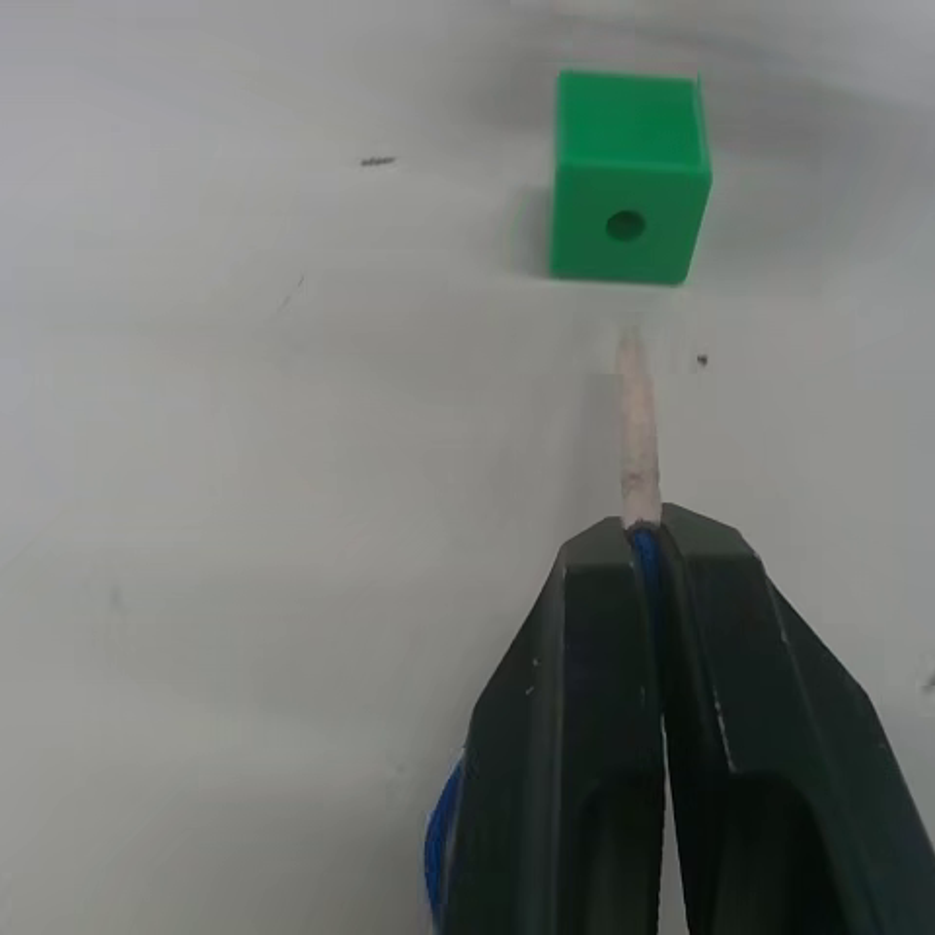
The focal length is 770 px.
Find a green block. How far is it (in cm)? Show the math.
Position in the image: (626, 178)
Edges: (626, 281), (637, 77)
Apparent size = sqrt((637 - 626)^2 + (281 - 77)^2) = 204 px
Physical size: about 3.8 cm
Distance from the camera = focal length * physical size / apparent size = 770 * 3.8 / 204 = 14.3 cm
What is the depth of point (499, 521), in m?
0.128
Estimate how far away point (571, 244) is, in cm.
14.7
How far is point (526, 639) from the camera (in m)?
0.073
